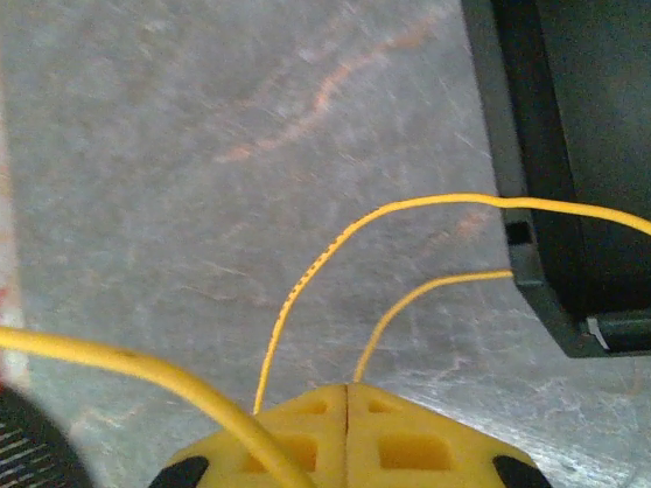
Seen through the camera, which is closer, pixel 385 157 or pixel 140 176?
pixel 385 157

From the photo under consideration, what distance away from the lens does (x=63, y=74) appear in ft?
1.428

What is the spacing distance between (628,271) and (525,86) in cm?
9.3

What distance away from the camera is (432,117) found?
0.743 feet

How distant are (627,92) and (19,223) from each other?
59.7 centimetres

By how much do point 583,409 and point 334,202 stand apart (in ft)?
0.542

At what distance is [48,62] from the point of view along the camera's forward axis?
44.9 cm

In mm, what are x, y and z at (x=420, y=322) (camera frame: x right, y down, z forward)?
(52, 43, 247)

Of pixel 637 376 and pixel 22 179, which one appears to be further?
pixel 22 179

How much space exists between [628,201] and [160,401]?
1.277ft

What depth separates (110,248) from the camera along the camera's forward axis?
427mm

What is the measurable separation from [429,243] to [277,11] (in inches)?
6.68

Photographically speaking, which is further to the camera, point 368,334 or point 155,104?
point 155,104

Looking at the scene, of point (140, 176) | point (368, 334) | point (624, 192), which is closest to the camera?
point (624, 192)

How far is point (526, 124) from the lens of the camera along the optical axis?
0.142 meters

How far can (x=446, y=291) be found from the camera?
0.235 metres

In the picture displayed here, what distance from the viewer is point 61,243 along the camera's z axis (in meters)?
0.483

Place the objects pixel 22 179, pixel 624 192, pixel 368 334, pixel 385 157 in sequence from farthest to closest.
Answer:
pixel 22 179 > pixel 368 334 > pixel 385 157 > pixel 624 192

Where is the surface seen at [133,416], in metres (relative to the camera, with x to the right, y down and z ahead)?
(-0.182, 0.163, 0.443)

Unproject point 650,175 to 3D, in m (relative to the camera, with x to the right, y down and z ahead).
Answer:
(0.129, -0.027, 0.172)

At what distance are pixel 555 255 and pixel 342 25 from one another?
0.576 feet

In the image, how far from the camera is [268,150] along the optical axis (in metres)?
0.295

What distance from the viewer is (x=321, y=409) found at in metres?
0.082
